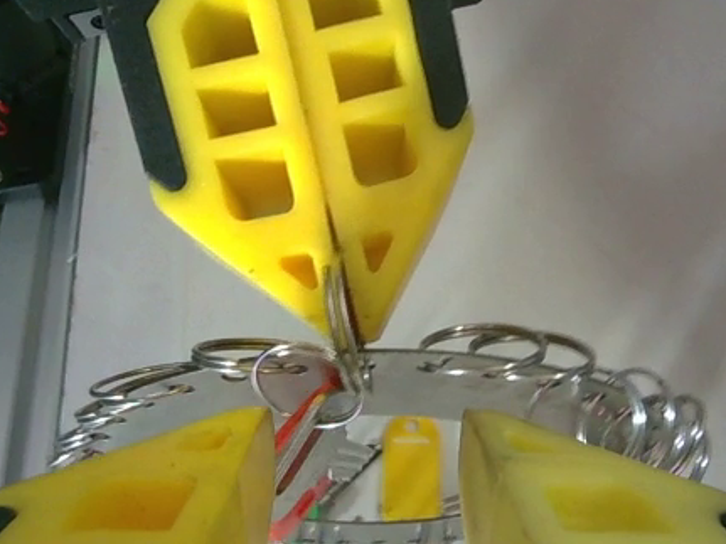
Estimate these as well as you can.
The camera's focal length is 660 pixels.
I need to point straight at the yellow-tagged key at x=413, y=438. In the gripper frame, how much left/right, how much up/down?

To center the yellow-tagged key at x=413, y=438 on the tool axis, the gripper moves 1.9 centimeters right and 12.7 centimeters down.

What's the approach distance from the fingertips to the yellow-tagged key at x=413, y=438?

The yellow-tagged key at x=413, y=438: 12.1 centimeters.

